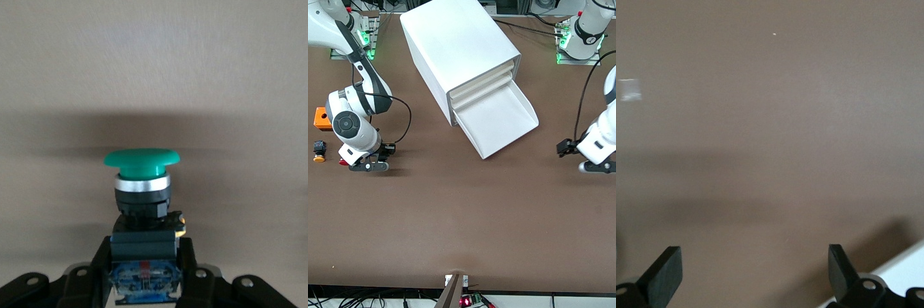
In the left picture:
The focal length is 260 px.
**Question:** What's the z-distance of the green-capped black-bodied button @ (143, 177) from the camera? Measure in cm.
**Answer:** Somewhere near 13.0 centimetres.

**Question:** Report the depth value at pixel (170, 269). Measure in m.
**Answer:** About 0.132 metres.

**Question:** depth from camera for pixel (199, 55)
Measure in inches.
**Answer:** About 6.2 inches from the camera.

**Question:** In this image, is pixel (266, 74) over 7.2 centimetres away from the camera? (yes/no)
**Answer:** Yes.

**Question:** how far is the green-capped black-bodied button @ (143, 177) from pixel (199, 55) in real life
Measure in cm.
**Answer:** Just about 8.2 centimetres.

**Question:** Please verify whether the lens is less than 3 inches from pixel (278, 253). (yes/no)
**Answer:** No.

